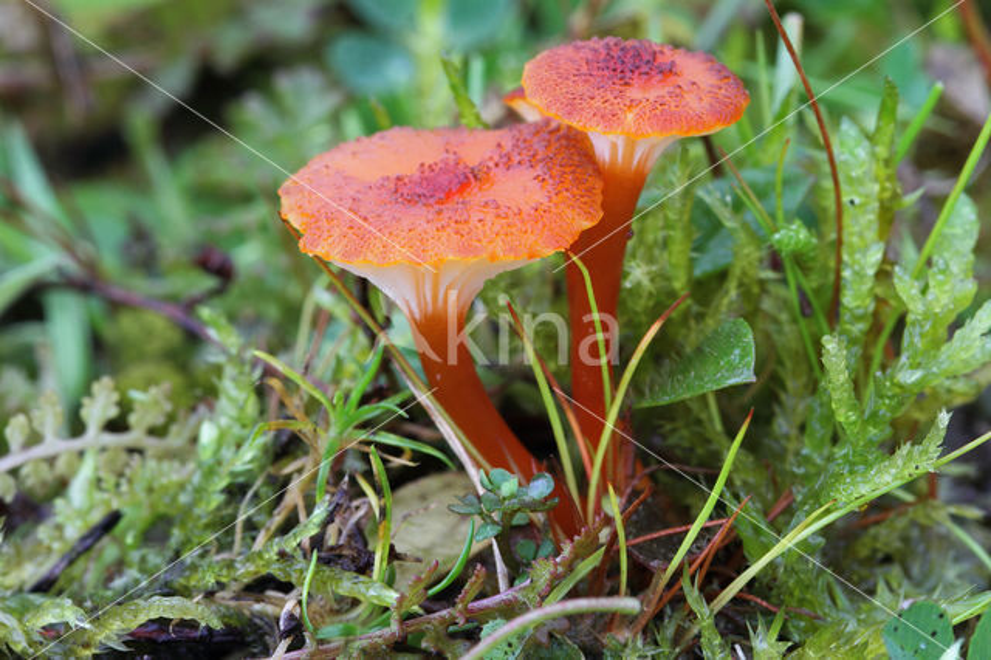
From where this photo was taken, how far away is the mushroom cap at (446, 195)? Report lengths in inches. 2.9 inches
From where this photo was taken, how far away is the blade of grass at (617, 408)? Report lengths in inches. 3.0 inches
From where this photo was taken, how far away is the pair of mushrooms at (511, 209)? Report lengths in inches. 2.8 inches
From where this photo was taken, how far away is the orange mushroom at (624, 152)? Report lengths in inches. 3.0 inches
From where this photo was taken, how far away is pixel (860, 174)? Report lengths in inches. 3.4 inches
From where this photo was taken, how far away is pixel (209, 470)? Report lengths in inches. 3.5 inches
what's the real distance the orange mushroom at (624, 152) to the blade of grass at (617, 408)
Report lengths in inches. 0.7 inches
